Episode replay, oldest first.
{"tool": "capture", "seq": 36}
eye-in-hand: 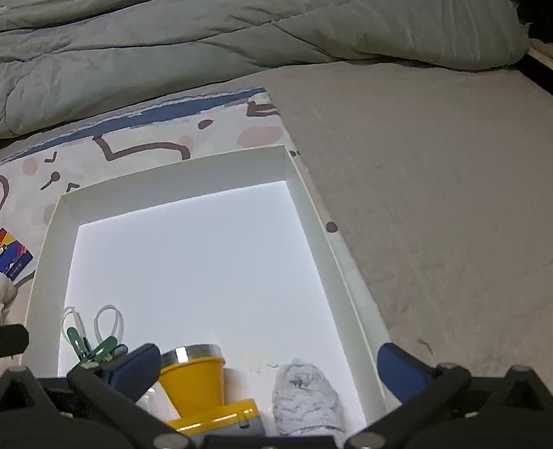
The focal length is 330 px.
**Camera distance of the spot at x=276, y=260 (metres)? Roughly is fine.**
0.32

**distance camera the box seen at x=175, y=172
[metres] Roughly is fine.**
0.36

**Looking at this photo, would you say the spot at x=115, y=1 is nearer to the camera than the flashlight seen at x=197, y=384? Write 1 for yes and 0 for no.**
0

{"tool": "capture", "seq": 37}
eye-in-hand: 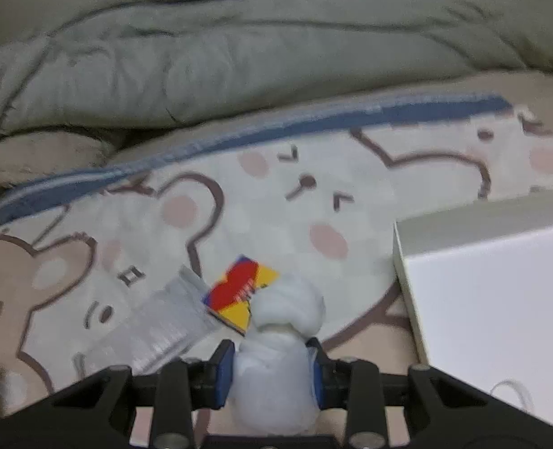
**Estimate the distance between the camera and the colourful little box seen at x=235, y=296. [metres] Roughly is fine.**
0.28

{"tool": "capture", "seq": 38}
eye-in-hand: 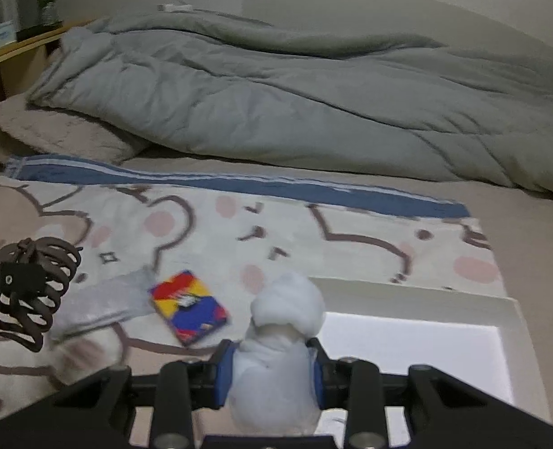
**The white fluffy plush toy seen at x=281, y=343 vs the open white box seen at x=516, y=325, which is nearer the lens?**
white fluffy plush toy

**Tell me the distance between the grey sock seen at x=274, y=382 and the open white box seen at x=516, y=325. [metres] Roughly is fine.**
0.34

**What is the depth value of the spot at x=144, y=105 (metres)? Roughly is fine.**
0.63

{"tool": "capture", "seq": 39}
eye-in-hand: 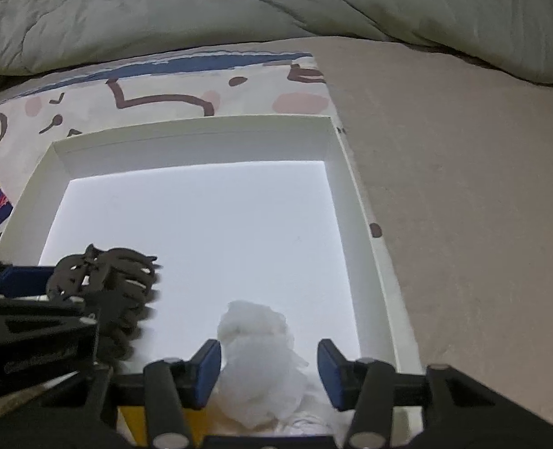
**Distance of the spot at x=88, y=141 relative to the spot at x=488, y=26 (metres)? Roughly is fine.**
0.79

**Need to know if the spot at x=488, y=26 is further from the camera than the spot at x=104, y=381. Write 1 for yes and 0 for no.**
1

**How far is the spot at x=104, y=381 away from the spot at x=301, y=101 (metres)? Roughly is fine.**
0.36

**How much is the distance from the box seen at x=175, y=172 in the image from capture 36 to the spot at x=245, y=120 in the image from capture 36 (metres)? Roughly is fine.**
0.17

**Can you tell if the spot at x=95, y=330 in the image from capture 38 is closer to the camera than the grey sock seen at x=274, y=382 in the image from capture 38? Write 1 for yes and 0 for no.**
0

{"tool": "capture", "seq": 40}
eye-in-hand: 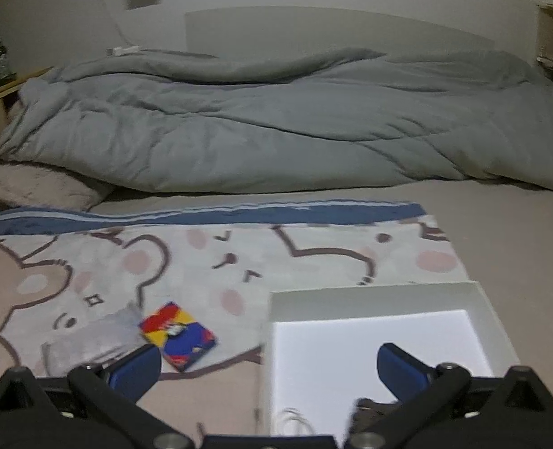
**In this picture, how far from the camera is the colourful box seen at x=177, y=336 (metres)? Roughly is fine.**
0.37

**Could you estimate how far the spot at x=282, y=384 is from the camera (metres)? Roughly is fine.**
0.33

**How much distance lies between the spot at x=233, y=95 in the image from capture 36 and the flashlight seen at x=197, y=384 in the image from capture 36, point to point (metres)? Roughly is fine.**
0.51

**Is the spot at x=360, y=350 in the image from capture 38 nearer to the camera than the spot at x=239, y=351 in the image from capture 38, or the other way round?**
spot at x=239, y=351 in the image from capture 38

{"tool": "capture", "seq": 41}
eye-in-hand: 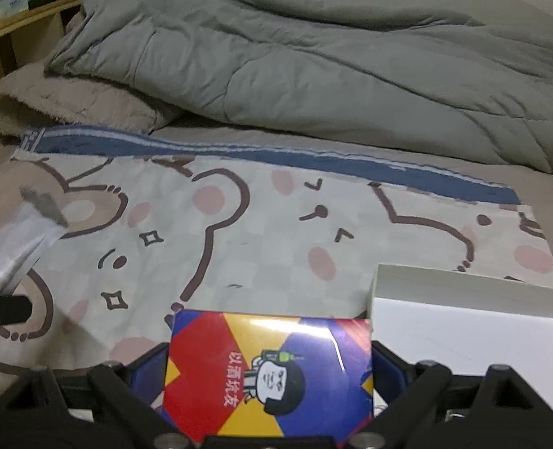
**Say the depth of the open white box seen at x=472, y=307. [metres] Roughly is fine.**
0.32

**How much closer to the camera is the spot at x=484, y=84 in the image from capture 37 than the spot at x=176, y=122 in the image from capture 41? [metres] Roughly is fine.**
0.21

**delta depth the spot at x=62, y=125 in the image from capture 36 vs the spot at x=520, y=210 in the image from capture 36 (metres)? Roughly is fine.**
0.22

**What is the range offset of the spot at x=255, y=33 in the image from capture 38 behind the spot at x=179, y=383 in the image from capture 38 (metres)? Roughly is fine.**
0.73

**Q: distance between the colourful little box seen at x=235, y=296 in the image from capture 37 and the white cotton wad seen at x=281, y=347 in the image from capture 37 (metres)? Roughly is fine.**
0.17

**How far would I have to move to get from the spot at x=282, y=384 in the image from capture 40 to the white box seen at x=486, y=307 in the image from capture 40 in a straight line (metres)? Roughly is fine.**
0.27

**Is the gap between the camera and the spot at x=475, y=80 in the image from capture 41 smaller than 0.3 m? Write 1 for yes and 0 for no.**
0

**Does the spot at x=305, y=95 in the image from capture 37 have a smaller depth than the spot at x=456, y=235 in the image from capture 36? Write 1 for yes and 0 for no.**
0

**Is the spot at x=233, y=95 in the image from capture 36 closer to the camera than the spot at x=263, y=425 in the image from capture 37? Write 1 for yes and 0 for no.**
0

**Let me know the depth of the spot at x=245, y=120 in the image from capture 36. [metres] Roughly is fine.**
0.48

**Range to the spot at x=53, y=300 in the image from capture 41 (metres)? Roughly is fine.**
0.33

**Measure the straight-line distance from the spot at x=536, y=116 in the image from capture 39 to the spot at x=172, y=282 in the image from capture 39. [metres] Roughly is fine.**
0.68

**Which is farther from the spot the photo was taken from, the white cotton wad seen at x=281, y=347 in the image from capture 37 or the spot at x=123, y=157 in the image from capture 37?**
spot at x=123, y=157 in the image from capture 37

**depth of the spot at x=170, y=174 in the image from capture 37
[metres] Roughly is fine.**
0.41

